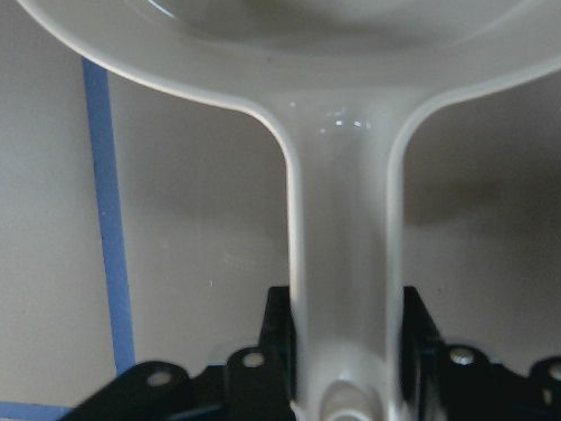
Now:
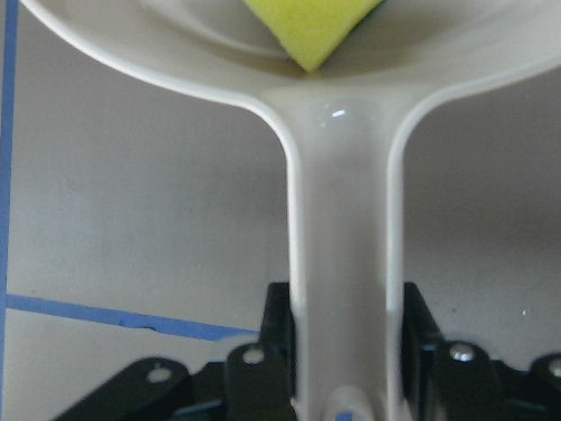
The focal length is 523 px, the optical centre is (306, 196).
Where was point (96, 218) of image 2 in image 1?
hidden
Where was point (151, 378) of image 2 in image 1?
on the gripper
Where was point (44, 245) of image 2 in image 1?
[196, 343]
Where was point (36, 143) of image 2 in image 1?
[162, 194]
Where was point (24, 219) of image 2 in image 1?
[156, 309]
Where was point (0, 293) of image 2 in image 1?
hidden
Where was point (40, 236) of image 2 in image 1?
[189, 331]
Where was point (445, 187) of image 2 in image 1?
out of view
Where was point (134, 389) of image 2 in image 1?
on the gripper
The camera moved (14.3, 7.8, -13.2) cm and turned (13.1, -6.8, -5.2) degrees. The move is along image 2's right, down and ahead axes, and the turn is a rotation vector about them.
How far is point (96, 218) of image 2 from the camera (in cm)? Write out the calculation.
Same point in image 1: hidden, so can't triangulate
Estimated depth ≈ 33.4 cm
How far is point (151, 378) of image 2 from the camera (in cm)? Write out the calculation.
Same point in image 1: it moves with the camera, so can't triangulate
Estimated depth ≈ 10.2 cm
